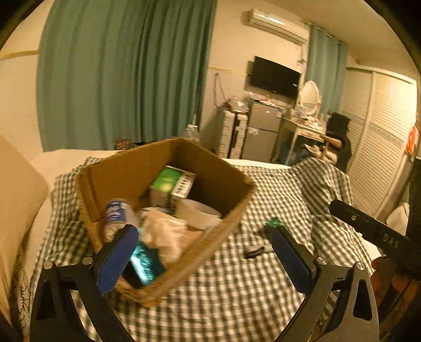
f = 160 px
**Question:** Check whether the plastic bottle at [117, 218] lies at a greater depth than the green carton at [172, 184].
[A] Yes
[B] No
**Answer:** [B]

**Question:** Compare the depth of the point at [128, 119] and the white container at [200, 213]; which is closer to the camera?
[A] the point at [128, 119]
[B] the white container at [200, 213]
**Answer:** [B]

**Question:** So how far away from us is the checked blanket at [263, 276] in this picture?
[A] 11.1 inches
[B] 5.5 inches
**Answer:** [A]

**Question:** what is distance of the point at [113, 200] to the camera
[A] 55.4 inches
[B] 11.6 inches
[C] 25.4 inches
[D] 120.7 inches
**Answer:** [B]

**Question:** What is the depth value of the point at [124, 88]?
[A] 227.1 inches
[B] 94.3 inches
[C] 60.8 inches
[D] 146.4 inches
**Answer:** [C]

**Question:** the depth at the point at [239, 128]?
[A] 18.2 inches
[B] 35.3 inches
[C] 9.4 inches
[D] 68.3 inches
**Answer:** [D]

